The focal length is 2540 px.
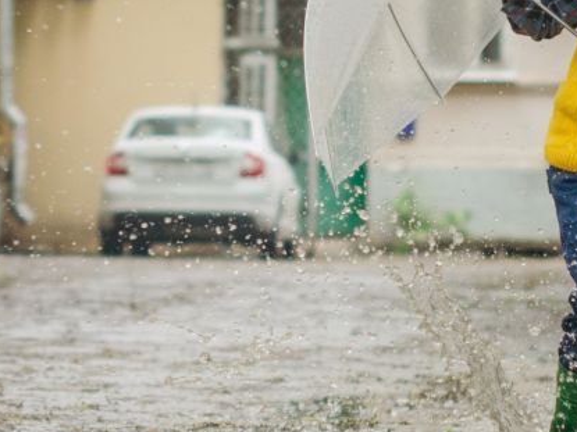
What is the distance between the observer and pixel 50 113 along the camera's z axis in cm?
3370

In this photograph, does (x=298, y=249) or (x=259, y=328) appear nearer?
(x=259, y=328)

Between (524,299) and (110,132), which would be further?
(110,132)

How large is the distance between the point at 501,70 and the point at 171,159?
29.9 ft

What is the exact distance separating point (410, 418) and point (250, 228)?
57.3ft

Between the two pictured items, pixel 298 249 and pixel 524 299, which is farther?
pixel 298 249

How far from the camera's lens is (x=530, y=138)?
3378 centimetres

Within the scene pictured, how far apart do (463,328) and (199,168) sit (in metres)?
18.9

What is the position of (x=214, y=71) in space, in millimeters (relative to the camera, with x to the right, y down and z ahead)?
(-996, -1955, 34390)

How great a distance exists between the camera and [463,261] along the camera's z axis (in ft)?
85.1

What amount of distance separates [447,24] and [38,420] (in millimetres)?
2840

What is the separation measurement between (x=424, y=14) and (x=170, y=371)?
4.81 m

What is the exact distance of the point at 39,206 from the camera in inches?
1332

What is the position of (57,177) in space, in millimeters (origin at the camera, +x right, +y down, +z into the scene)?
(-3140, -529, 34604)

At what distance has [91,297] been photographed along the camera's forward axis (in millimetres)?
17093

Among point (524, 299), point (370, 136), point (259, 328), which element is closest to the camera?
point (370, 136)

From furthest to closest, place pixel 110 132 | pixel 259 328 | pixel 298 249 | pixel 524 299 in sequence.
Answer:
1. pixel 110 132
2. pixel 298 249
3. pixel 524 299
4. pixel 259 328

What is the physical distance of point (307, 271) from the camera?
22.3 m

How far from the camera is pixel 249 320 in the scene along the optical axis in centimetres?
1483

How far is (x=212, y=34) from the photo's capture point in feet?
113

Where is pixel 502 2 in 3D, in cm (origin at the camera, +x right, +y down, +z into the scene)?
(52, -52, 621)

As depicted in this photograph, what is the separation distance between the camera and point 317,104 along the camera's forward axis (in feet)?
19.6

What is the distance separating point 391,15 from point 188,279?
13527 millimetres
